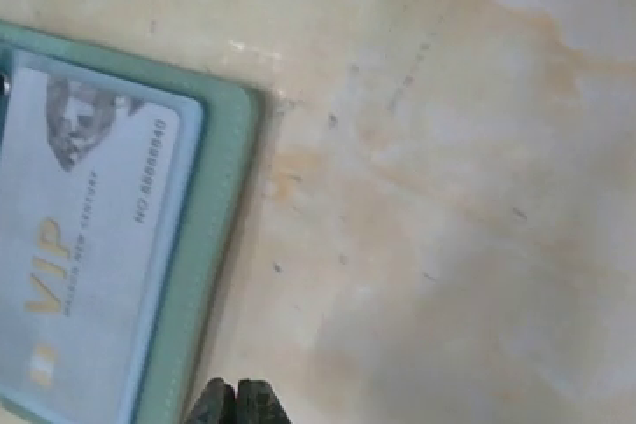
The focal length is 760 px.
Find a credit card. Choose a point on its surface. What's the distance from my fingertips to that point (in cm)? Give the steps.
Where the fingertips would meet: pixel (241, 393), depth ~ 14.9 cm
Credit card: pixel (98, 144), depth ~ 18.7 cm
Ahead = object depth - fingertip depth = 18.7 - 14.9 = 3.8 cm
Right of the fingertips ~ -3.6 cm
Down from the fingertips ~ -5.6 cm
Total distance = sqrt(ahead**2 + right**2 + down**2) = sqrt(3.8**2 + (-3.6)**2 + (-5.6)**2) = 7.7 cm
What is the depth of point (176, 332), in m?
0.187
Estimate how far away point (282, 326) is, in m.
0.179
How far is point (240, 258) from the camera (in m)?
0.182
